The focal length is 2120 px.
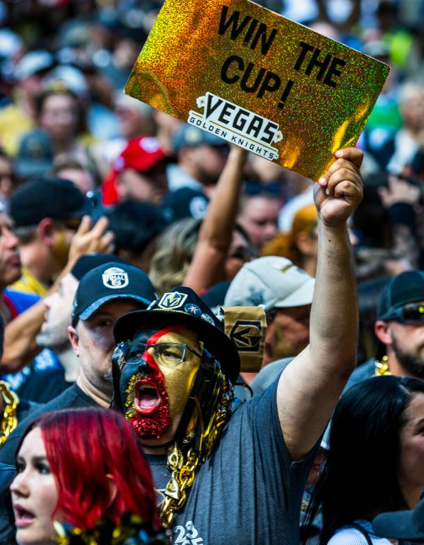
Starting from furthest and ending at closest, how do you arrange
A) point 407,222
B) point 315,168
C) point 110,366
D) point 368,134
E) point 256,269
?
point 368,134
point 407,222
point 256,269
point 110,366
point 315,168

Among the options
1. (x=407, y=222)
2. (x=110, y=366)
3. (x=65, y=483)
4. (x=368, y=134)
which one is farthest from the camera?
(x=368, y=134)

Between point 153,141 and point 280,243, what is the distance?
10.2 feet

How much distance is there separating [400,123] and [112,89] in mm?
4597

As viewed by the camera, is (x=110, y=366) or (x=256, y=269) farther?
(x=256, y=269)

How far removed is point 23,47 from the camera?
28372 mm

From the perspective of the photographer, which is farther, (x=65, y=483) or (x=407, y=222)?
(x=407, y=222)

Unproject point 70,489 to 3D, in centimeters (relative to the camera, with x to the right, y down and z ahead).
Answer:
(-37, 56, 553)

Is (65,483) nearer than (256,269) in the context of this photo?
Yes

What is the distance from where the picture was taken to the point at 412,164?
1975 cm

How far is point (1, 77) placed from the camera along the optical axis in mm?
27076

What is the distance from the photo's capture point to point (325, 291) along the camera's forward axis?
249 inches

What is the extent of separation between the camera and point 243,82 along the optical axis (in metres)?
6.75

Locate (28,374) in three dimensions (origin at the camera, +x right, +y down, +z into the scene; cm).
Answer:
(-92, 51, 1059)

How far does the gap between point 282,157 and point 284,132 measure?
0.09 metres

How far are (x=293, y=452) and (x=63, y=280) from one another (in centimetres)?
381

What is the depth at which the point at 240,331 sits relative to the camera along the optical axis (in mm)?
8157

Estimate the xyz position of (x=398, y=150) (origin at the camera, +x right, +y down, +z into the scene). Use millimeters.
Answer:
(1823, -1191, 20715)

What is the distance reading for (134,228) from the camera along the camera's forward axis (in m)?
12.9

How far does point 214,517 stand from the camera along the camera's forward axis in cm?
646

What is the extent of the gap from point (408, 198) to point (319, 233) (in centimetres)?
948

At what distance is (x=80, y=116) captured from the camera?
2140 cm

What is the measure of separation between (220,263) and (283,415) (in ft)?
15.4
